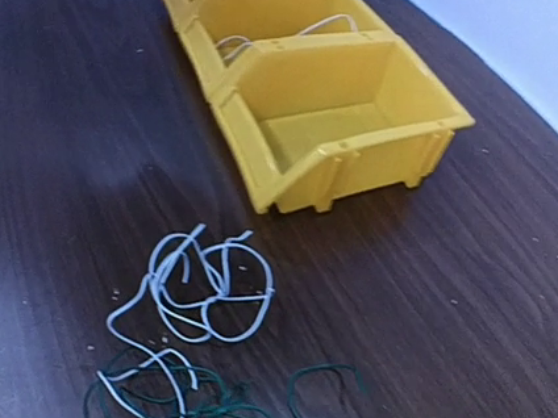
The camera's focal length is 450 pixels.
- closer: the point at (382, 213) or the point at (245, 338): point at (245, 338)
- sensor-to-point at (155, 121) distance (meters): 0.389
- closest between the point at (119, 16) and the point at (148, 360): point at (148, 360)
- depth at the point at (394, 360) (meters): 0.287
- spatial distance the point at (155, 121) to the point at (119, 16) (meters): 0.202
- the point at (412, 19) camera distance (meters): 0.577
